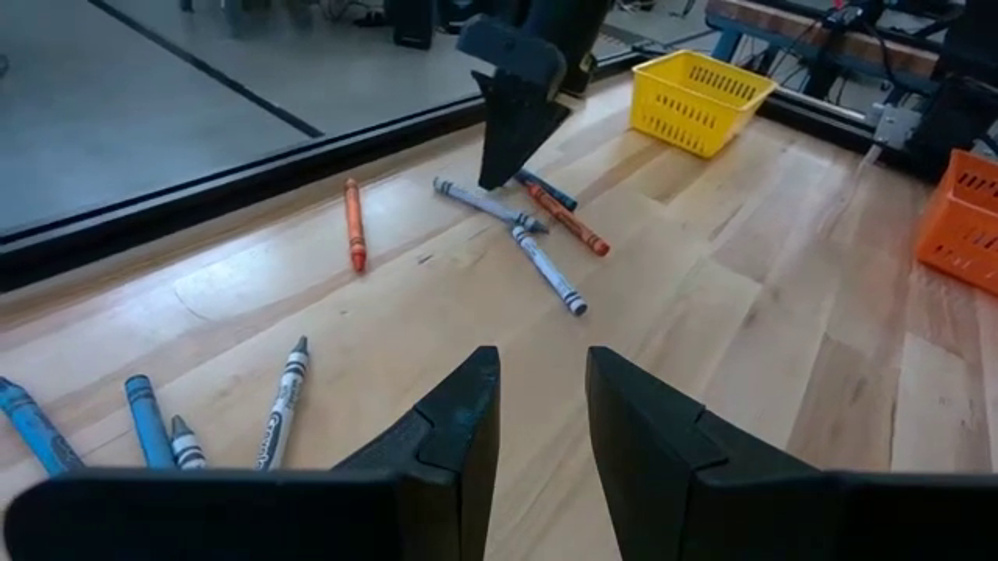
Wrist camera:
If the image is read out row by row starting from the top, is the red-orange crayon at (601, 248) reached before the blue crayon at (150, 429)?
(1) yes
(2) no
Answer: (1) yes
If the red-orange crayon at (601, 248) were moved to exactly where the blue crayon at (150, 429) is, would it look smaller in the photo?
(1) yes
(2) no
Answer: (2) no
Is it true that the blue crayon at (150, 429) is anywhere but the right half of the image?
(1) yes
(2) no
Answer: (1) yes
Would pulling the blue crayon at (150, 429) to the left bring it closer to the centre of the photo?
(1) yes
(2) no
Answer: (2) no
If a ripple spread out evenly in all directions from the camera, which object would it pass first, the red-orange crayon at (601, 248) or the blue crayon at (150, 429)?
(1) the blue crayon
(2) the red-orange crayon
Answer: (1) the blue crayon
